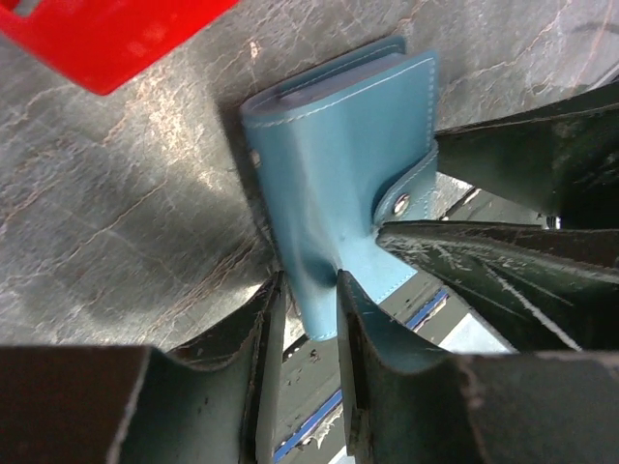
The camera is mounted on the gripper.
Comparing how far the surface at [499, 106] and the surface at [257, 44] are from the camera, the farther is the surface at [499, 106].
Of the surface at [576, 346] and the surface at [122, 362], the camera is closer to the surface at [122, 362].
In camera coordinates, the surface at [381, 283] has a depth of 17.3 cm.
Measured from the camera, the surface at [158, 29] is 5.4 cm away.
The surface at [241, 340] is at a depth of 8.3 cm.
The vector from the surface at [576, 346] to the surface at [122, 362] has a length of 13.8 cm.
